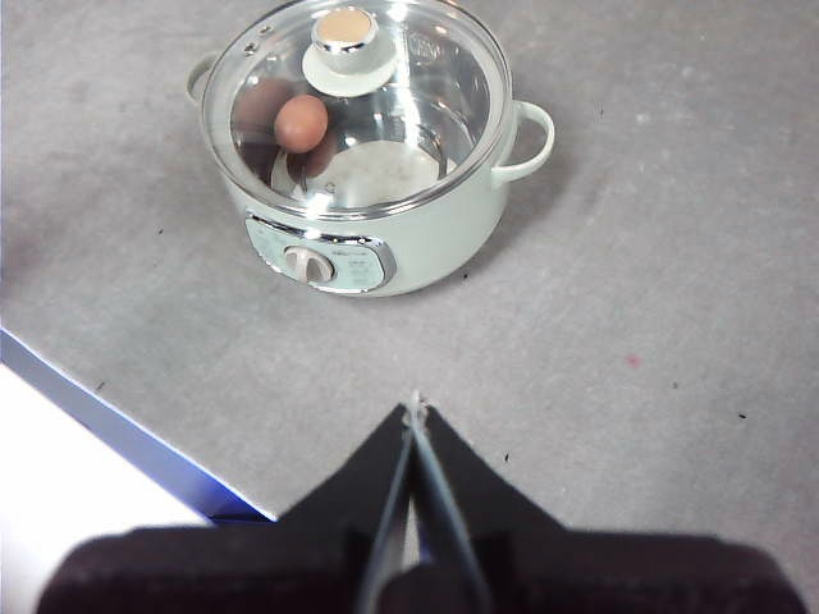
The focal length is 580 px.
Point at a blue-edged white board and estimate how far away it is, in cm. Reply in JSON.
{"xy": [88, 486], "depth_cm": 46.1}
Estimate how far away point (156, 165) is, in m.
0.60
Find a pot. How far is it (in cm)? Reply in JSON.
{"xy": [365, 141], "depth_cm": 54.8}
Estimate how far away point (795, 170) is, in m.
0.54
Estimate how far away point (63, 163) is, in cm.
60.7
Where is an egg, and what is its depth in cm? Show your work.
Location: (302, 122)
Edges: (280, 145), (323, 102)
Apparent size = sqrt((323 - 280)^2 + (145 - 102)^2) = 61 px
Actual size: about 5.4 cm
Distance from the camera = focal length * actual size / apparent size = 580 * 5.4 / 61 = 51.3 cm
